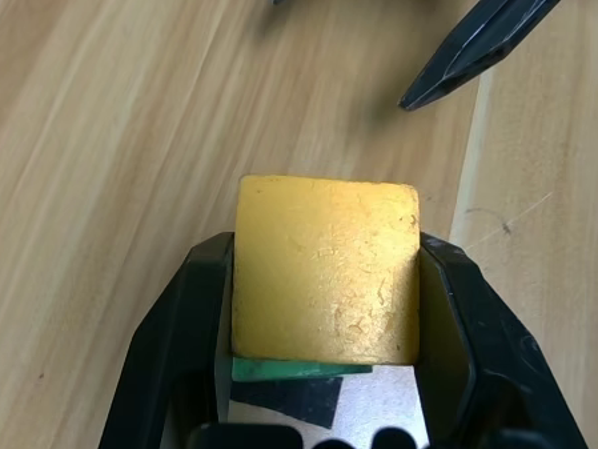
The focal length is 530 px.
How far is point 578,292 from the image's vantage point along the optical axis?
0.771 ft

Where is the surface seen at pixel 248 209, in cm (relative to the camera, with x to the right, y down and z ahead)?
(-1.1, -0.3, 11.1)

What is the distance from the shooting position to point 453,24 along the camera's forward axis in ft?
0.914

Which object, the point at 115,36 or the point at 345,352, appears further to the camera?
the point at 115,36

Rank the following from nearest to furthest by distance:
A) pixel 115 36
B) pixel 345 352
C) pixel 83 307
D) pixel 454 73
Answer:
pixel 345 352, pixel 454 73, pixel 83 307, pixel 115 36

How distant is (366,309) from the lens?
107 mm

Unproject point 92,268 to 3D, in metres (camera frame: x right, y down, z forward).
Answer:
(-0.092, 0.020, 0.230)

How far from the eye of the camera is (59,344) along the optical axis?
0.219m

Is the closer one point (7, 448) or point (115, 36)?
point (7, 448)

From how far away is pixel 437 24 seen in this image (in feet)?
0.913

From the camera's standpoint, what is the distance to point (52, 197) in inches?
9.44

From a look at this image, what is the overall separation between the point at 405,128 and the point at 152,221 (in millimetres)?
128

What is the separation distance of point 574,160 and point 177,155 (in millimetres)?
191

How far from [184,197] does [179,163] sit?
0.018m

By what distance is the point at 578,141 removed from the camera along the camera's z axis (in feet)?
0.850

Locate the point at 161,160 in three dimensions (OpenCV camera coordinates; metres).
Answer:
(-0.065, -0.030, 0.248)

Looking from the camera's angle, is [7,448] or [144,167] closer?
[7,448]

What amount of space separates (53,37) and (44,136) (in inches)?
2.23

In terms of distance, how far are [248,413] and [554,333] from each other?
0.135 metres

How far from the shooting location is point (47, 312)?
22.3 cm

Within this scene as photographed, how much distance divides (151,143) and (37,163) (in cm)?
5.4

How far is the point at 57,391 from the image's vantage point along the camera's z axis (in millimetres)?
213

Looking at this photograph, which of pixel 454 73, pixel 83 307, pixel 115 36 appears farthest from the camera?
pixel 115 36
